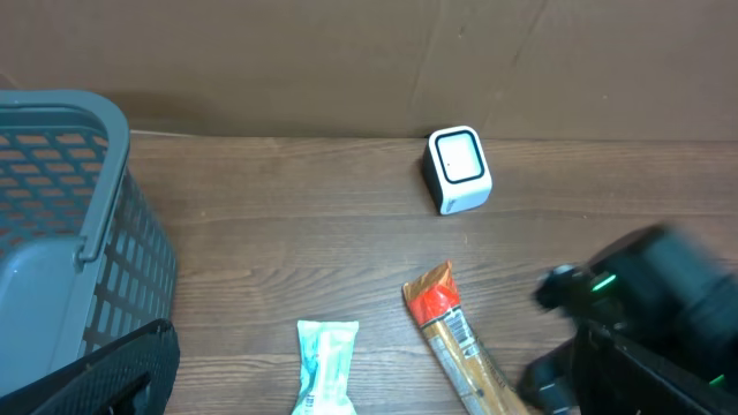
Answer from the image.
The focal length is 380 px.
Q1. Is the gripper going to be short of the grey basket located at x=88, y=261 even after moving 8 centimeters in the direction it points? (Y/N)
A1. Y

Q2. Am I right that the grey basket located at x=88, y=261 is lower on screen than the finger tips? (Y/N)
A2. N

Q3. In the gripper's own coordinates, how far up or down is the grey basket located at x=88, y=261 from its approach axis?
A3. 9.6 centimeters down

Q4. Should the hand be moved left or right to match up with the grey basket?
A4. Left

